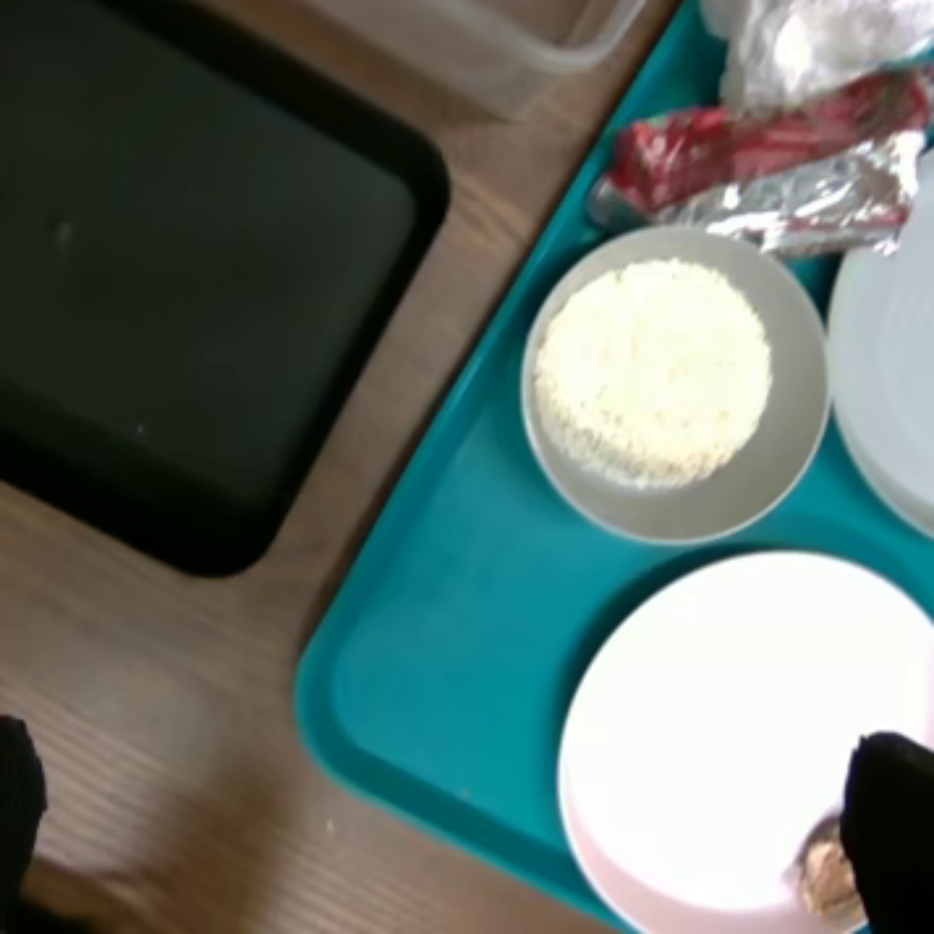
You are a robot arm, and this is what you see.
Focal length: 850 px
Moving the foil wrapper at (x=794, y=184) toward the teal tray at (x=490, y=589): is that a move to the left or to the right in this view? left
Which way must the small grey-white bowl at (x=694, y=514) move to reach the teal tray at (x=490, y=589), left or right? left
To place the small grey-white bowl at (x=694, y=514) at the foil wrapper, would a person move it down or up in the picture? up
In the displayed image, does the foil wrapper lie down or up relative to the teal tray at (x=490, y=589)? up
